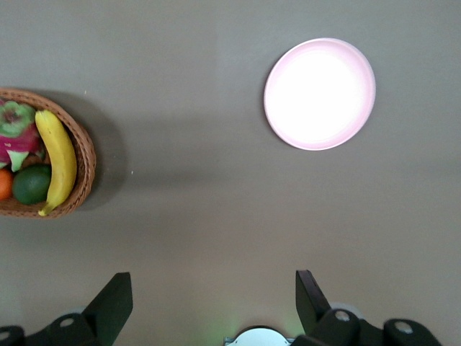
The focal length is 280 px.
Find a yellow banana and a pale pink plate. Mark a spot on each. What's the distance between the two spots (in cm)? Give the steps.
Yellow banana: at (60, 159), depth ≈ 50.0 cm
Pale pink plate: at (320, 94), depth ≈ 51.2 cm
Difference across the image ≈ 48.9 cm
Depth difference = 51.2 - 50.0 = 1.2 cm
Total distance = sqrt(difference across the image^2 + depth difference^2) = sqrt(48.9^2 + 1.2^2) = 48.9 cm
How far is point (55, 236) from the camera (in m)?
0.628
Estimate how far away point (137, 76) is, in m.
0.523
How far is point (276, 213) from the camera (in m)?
0.593
